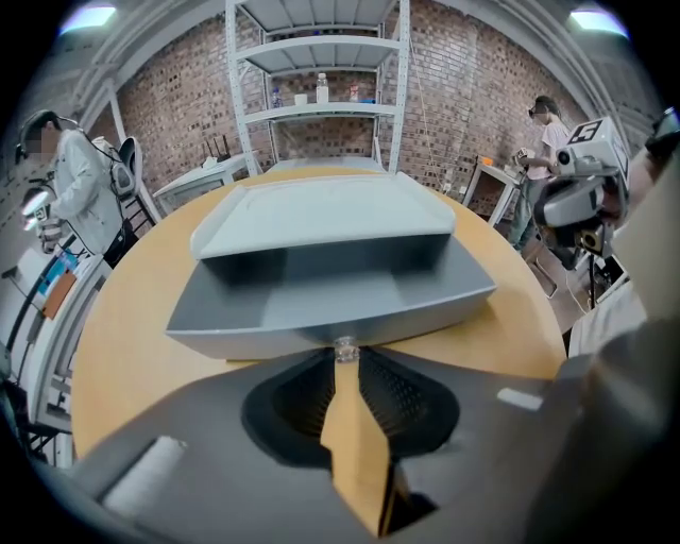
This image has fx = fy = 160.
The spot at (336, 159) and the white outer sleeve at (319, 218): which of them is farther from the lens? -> It's the spot at (336, 159).
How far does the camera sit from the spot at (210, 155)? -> It's 119.6 cm away.
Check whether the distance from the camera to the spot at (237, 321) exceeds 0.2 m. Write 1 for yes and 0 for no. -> 0
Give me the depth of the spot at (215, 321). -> The camera is 12.0 cm from the spot at (215, 321).
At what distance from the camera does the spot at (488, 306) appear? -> Around 15.0 cm.
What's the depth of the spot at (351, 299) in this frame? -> Looks like 15.6 cm.
